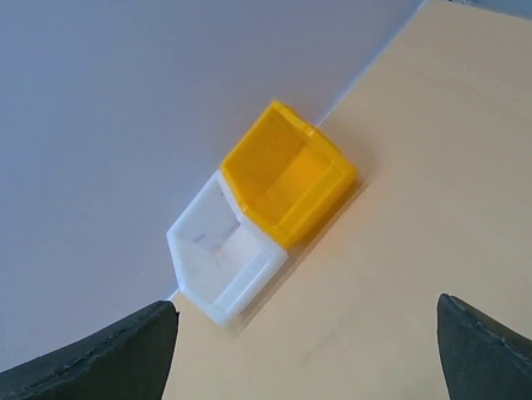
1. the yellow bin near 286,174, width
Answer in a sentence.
From the image, the width of the yellow bin near 286,174 is estimated at 0.122m.
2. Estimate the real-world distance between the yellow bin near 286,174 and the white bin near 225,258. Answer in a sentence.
A string stretched from the yellow bin near 286,174 to the white bin near 225,258 would measure 0.146m.
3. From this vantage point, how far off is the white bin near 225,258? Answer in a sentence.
The photo places the white bin near 225,258 at a depth of 0.668m.
